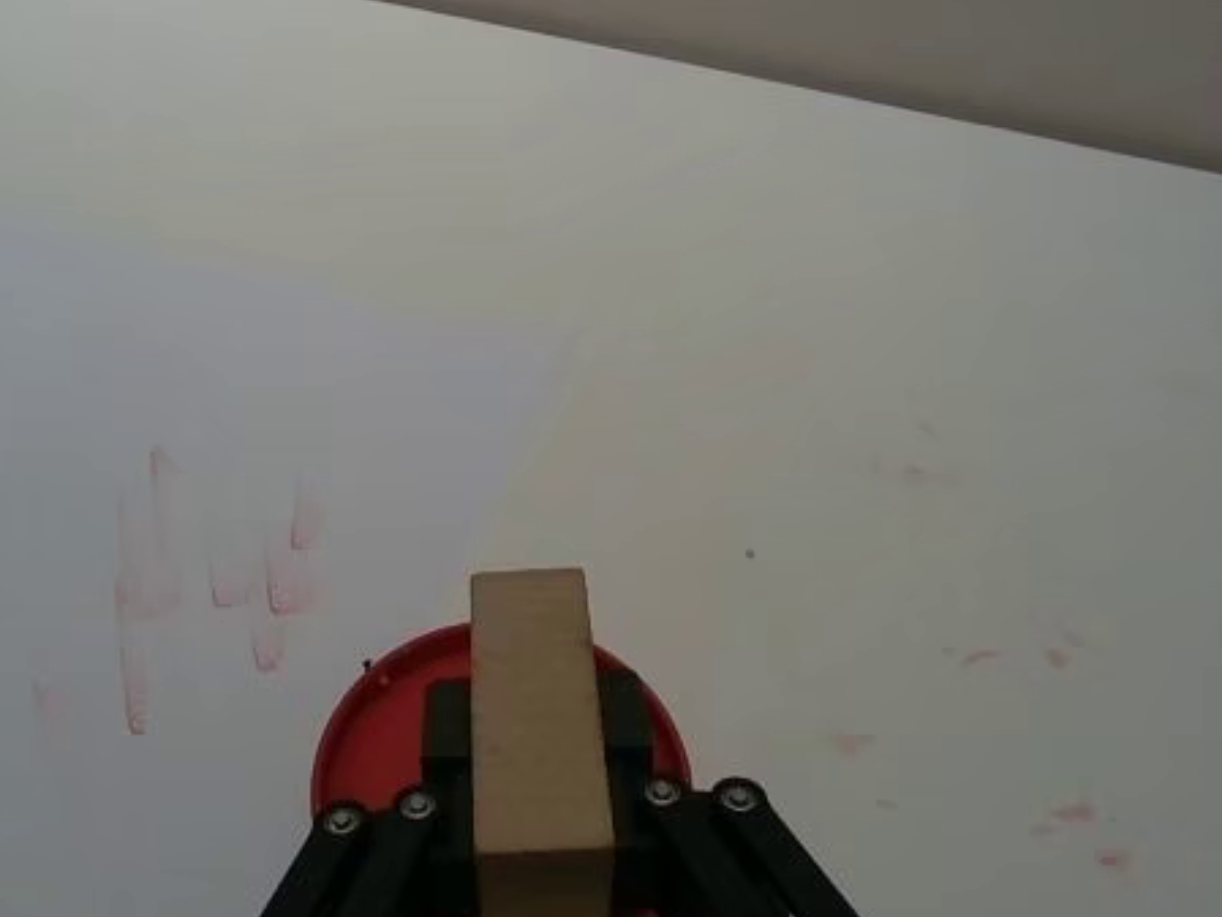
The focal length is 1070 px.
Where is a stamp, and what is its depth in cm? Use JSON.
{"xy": [537, 714], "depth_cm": 14.8}
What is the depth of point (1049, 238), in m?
0.321
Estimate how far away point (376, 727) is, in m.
0.184
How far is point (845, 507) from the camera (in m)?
0.243
